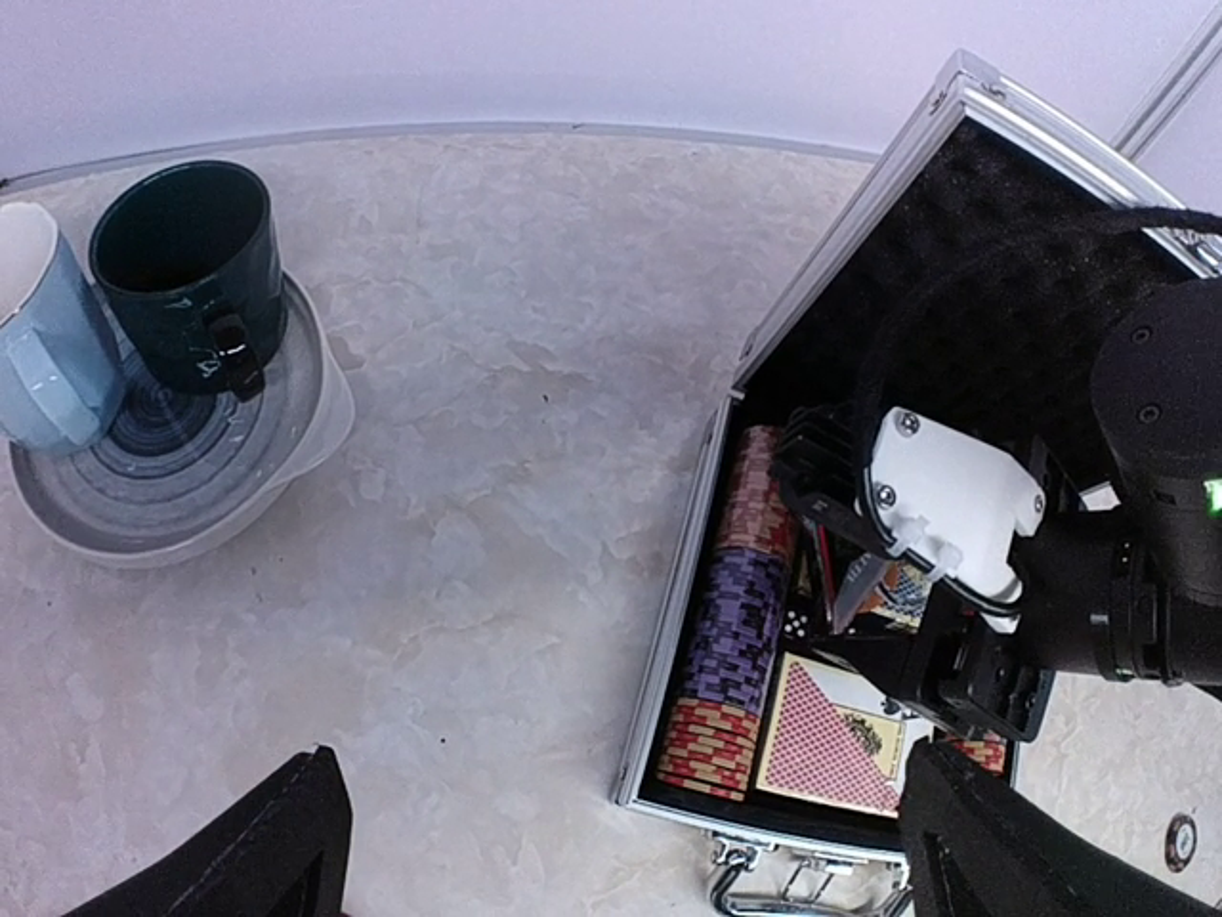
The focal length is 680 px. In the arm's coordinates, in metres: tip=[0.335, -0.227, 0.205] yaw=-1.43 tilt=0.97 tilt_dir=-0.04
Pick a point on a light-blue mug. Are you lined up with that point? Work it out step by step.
Light-blue mug: at (62, 373)
Spot straight below the gripper: (506, 791)
Error right in the image ≈ -0.186 m
Error up in the image ≈ 0.121 m
Image right, in the arm's axes = (cos(yaw), sin(yaw)) = (cos(-1.43), sin(-1.43)) = (0.140, -0.990)
Image up, in the arm's axes = (-sin(yaw), cos(yaw)) = (0.990, 0.140)
Move = error right · image right + error up · image up = -0.186 · (0.140, -0.990) + 0.121 · (0.990, 0.140) = (0.094, 0.201) m
Goal = tip + move = (0.335, -0.227) + (0.094, 0.201) = (0.429, -0.026) m
Distance to move = √(0.094² + 0.201²) = 0.222 m
Lined up (within 0.02 m)? 0.222 ≥ 0.02, so no
